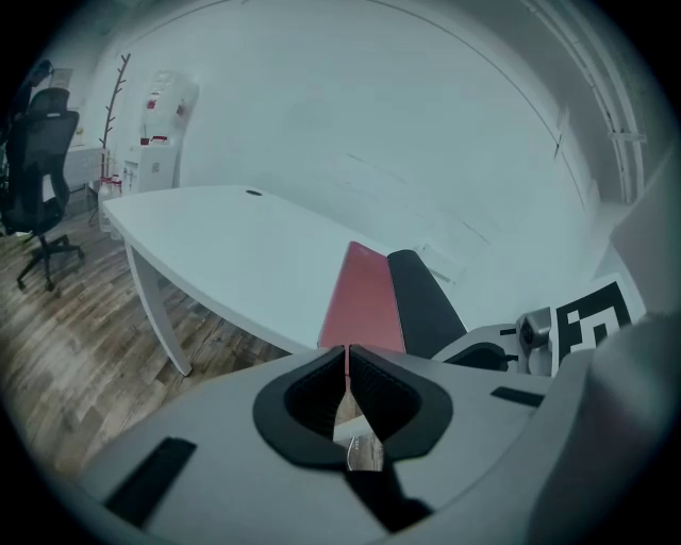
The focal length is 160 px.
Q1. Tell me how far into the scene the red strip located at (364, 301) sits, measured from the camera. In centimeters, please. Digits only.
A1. 25.8

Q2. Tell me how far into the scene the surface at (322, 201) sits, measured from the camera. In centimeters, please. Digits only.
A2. 79.1

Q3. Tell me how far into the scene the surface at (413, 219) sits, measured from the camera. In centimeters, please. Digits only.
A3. 81.0

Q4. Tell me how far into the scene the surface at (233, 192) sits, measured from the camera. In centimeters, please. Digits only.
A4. 47.1

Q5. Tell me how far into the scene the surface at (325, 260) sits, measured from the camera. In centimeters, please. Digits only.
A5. 33.5

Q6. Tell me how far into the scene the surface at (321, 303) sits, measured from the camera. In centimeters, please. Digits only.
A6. 21.5

